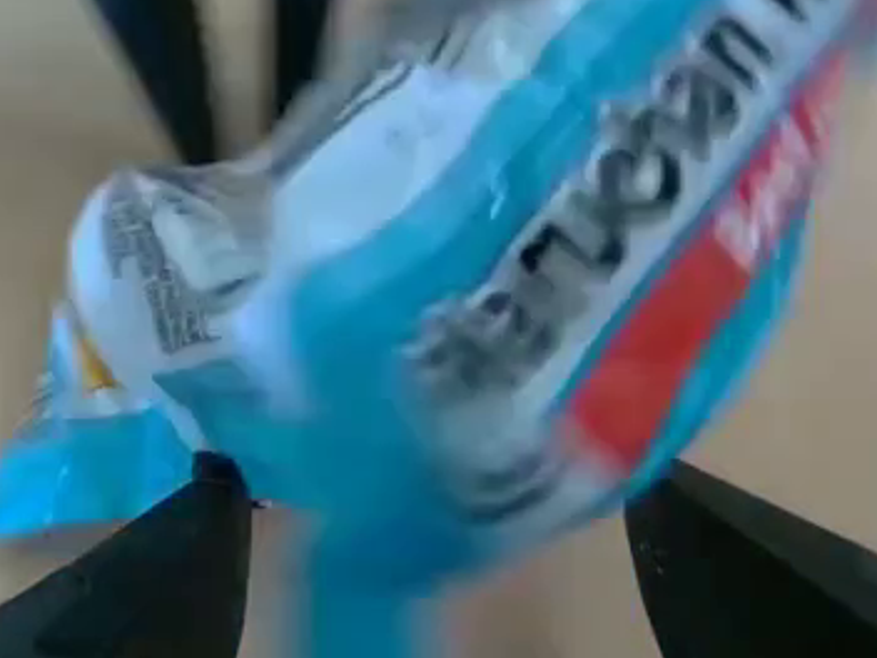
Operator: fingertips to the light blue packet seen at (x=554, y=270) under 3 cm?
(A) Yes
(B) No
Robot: (B)
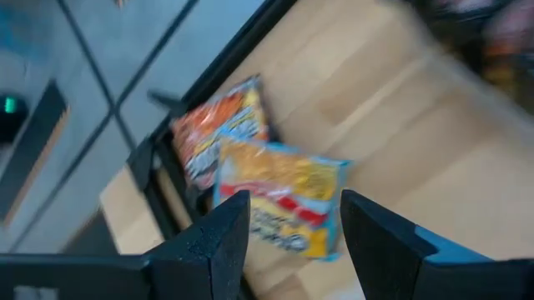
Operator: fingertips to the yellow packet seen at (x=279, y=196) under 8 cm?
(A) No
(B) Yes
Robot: (A)
